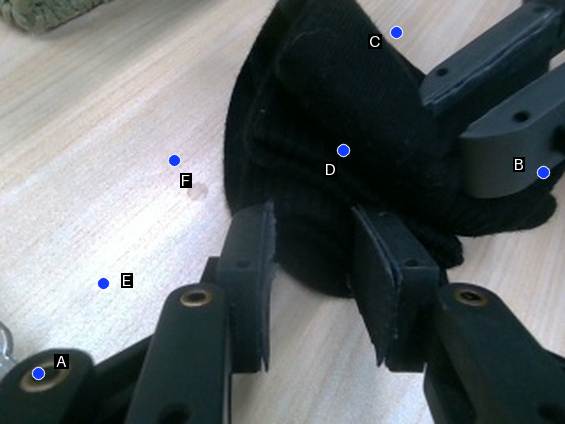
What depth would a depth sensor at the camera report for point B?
0.089 m

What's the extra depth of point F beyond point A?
0.070 m

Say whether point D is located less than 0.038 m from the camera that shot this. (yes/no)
no

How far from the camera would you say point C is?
0.186 m

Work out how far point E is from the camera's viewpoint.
0.099 m

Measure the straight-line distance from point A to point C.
0.195 m

